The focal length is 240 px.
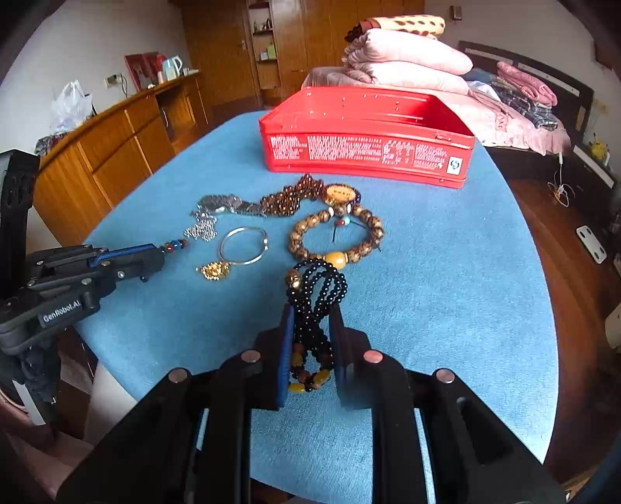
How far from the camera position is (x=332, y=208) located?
210mm

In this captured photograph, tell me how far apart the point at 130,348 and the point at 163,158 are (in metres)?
1.349

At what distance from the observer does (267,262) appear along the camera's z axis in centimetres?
18.9

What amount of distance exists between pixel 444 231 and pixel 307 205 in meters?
0.134

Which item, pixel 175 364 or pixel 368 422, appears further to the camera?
pixel 175 364

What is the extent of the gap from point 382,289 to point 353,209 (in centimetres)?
8.1

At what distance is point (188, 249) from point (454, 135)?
11.45 inches

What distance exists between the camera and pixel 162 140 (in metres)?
1.079

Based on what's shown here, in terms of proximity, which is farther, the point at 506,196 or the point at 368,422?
the point at 506,196

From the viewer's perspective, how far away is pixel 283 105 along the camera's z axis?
294mm

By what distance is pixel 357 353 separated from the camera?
8.2cm

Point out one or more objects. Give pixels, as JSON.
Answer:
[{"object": "black bead bracelet", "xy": [316, 289]}]

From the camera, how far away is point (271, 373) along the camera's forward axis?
0.073 m

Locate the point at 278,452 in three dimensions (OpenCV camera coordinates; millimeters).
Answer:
(-19, 111, 98)

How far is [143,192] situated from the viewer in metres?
0.311

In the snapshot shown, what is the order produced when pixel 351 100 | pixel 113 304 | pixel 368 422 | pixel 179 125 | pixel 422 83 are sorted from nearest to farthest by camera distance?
1. pixel 368 422
2. pixel 113 304
3. pixel 351 100
4. pixel 422 83
5. pixel 179 125

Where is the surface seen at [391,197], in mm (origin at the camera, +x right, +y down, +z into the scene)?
(81, -59, 230)

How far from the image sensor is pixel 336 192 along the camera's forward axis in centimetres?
22.7
